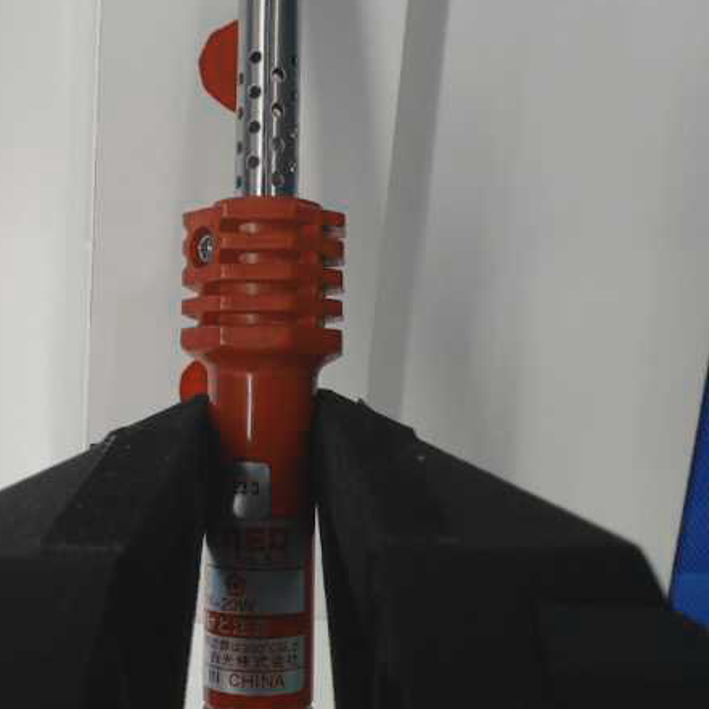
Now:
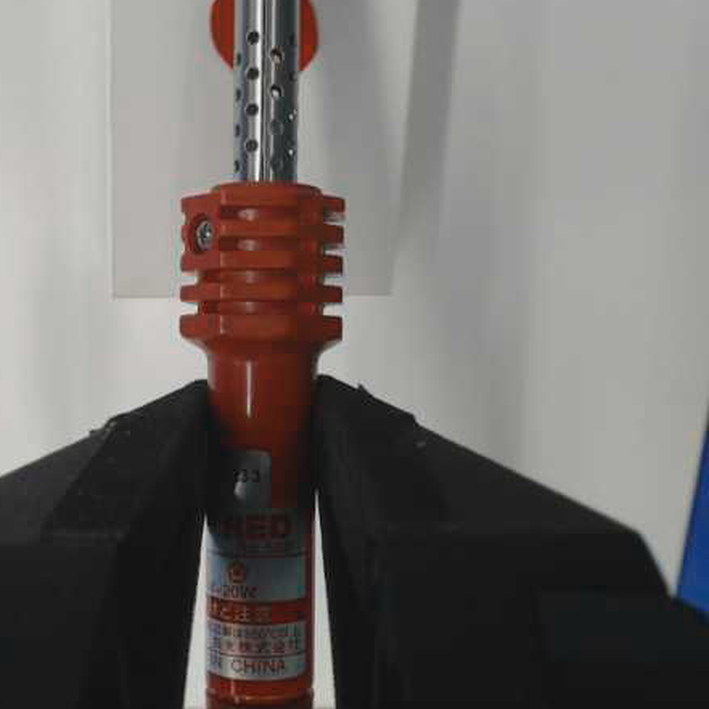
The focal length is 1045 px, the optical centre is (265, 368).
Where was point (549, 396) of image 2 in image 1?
hidden
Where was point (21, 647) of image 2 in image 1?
on the gripper
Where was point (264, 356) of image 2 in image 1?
moved
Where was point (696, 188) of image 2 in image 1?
[639, 464]
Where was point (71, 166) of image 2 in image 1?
[44, 448]
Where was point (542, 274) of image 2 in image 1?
hidden
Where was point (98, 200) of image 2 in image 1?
hidden
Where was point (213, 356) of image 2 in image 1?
moved
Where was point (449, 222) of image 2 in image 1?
hidden
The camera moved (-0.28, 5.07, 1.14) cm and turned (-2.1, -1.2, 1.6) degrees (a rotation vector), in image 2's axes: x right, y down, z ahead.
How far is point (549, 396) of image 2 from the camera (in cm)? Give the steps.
Match in image 1: hidden, so can't triangulate
Depth by eye: about 24.3 cm
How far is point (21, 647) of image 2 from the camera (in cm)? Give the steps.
Match in image 1: it moves with the camera, so can't triangulate
Depth by eye: about 7.2 cm
